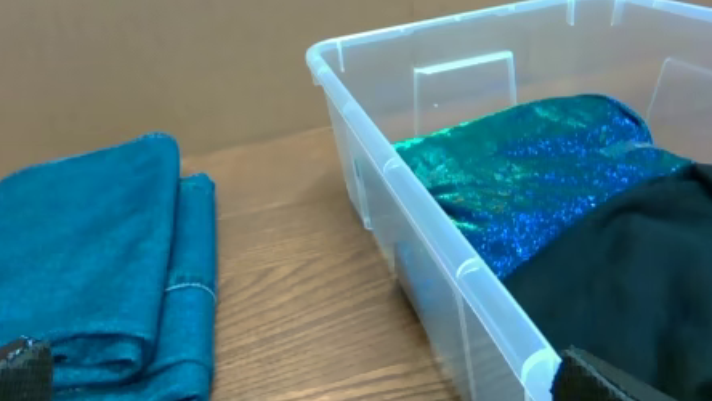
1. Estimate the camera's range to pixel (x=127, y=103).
55 centimeters
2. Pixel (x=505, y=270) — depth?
31 centimeters
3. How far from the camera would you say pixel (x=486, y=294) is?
17 centimeters
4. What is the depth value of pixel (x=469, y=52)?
45 centimeters
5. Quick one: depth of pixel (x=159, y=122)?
57 centimeters
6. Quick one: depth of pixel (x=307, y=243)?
42 centimeters
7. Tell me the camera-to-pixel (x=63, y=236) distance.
37 centimeters
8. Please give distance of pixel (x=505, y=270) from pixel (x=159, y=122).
43 centimeters
